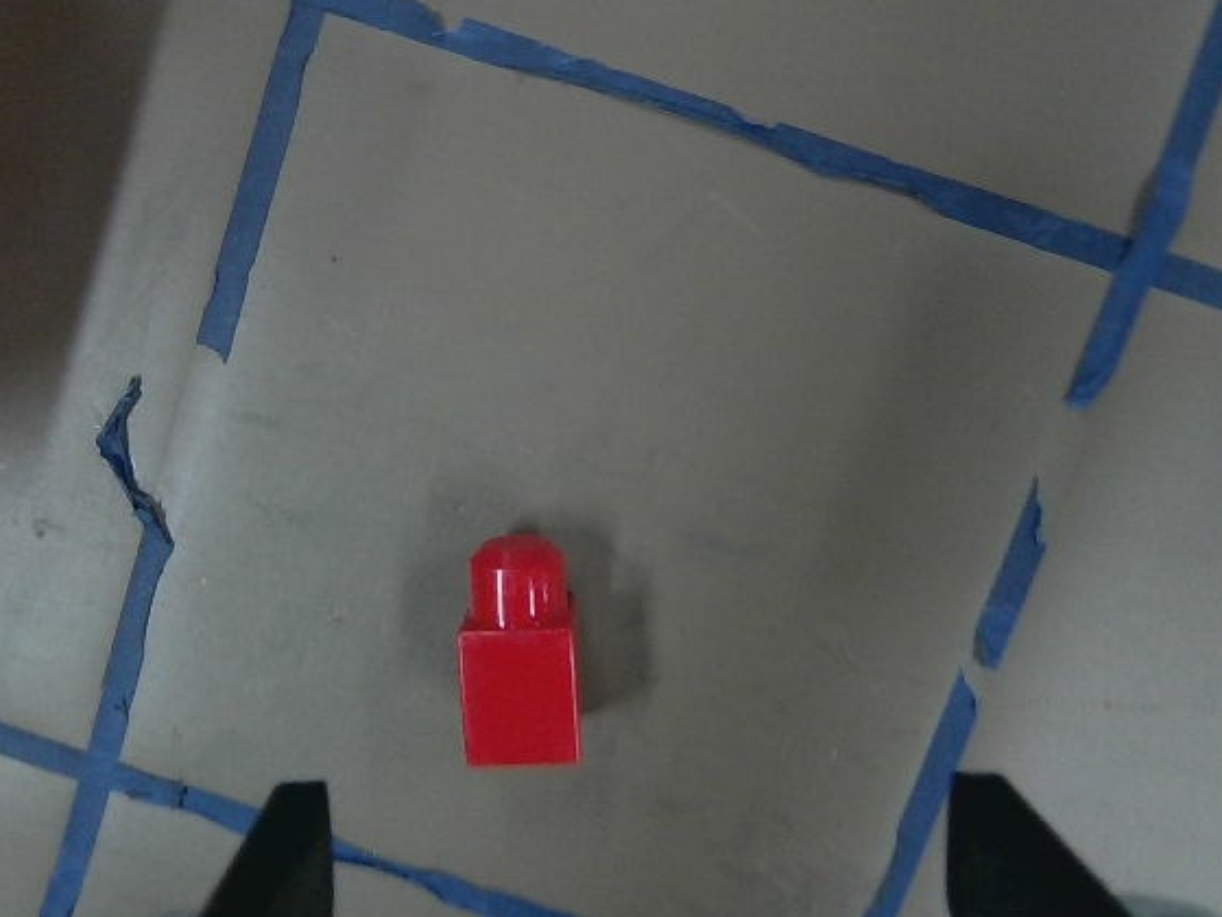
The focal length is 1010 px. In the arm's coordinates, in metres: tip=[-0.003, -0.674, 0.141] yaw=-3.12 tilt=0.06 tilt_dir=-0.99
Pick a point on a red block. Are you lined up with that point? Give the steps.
Red block: at (518, 660)
Spot straight below the gripper: (615, 606)
Offset right in the image ≈ -0.026 m
Offset up in the image ≈ -0.007 m
Image right, in the arm's axes = (cos(yaw), sin(yaw)) = (cos(-3.12), sin(-3.12)) = (-1.000, -0.022)
Image up, in the arm's axes = (-sin(yaw), cos(yaw)) = (0.022, -1.000)
Move = offset right × image right + offset up × image up = -0.026 × (-1.000, -0.022) + (-0.007) × (0.022, -1.000) = (0.026, 0.008) m
New position = tip + move = (-0.003, -0.674) + (0.026, 0.008) = (0.023, -0.666) m
Distance to move = √(0.026² + 0.008²) = 0.027 m
Lined up (within 0.02 m)? 0.027 ≥ 0.02, so no
